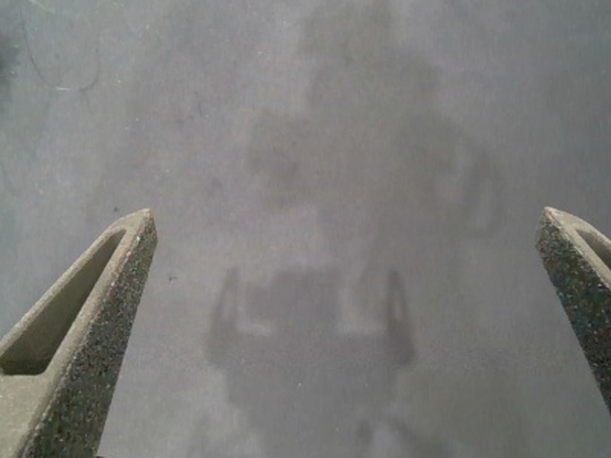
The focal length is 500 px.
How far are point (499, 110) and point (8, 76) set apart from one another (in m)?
0.325

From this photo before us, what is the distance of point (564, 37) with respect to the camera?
340mm

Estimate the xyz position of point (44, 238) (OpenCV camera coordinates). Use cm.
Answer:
(-16.9, 0.6, 31.8)

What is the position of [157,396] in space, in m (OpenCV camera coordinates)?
(-0.096, 0.109, 0.314)

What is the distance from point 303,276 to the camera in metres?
0.323

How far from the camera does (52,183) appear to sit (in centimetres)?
32.0

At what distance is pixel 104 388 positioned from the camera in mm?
93

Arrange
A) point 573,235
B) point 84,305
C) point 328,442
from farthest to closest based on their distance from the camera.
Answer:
point 328,442 → point 573,235 → point 84,305

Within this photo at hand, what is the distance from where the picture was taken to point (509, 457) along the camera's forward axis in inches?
12.61

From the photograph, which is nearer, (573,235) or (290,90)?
(573,235)

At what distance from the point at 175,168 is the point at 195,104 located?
4.4 centimetres

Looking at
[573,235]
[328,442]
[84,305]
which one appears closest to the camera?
[84,305]

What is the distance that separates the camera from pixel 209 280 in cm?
32.0

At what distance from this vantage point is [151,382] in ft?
1.033

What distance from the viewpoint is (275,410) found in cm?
31.7

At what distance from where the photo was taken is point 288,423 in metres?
0.316

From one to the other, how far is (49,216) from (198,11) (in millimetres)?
167

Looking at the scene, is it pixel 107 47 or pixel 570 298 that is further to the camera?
pixel 107 47

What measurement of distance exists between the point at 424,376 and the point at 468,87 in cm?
19.5

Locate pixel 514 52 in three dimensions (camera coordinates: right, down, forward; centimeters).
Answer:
(14.0, -11.9, 33.8)

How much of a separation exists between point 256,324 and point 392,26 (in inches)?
8.57

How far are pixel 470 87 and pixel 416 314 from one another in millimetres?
156
